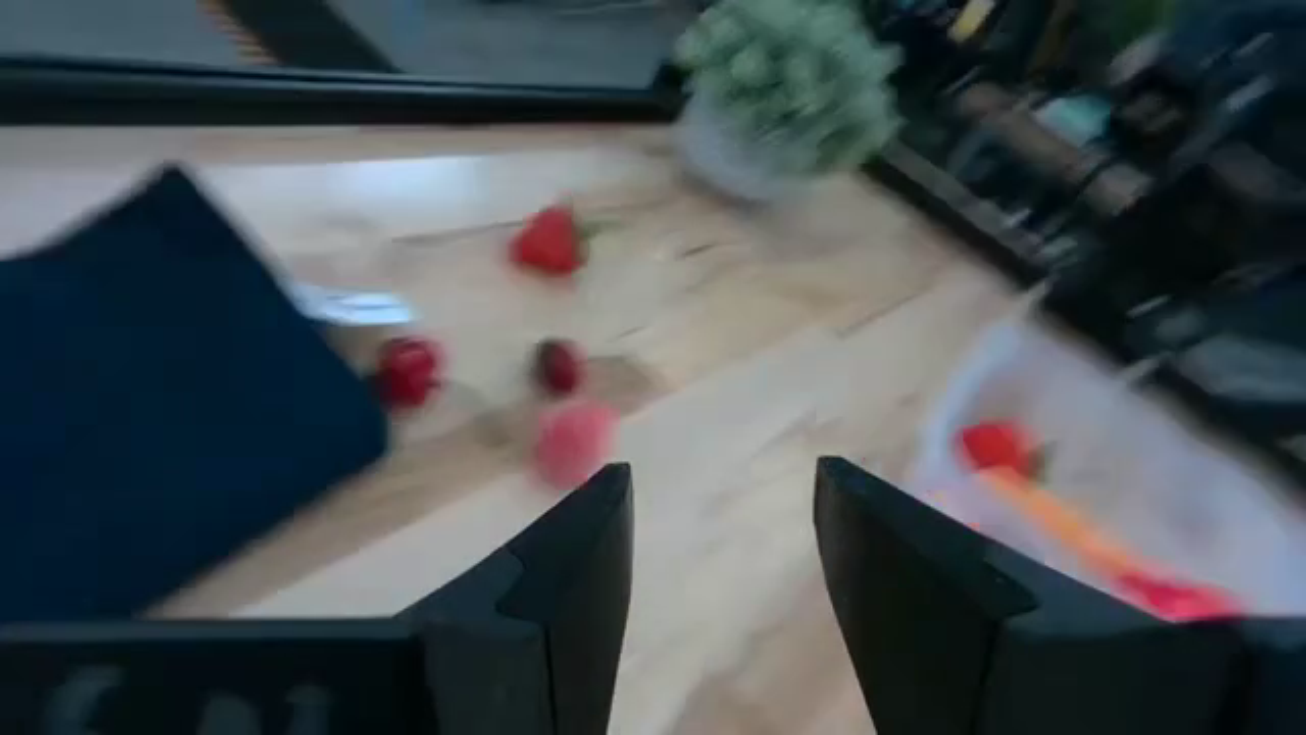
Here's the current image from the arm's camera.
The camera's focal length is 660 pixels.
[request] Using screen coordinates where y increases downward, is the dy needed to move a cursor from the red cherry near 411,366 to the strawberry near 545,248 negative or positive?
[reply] negative
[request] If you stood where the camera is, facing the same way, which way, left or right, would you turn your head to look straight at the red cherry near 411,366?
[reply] left
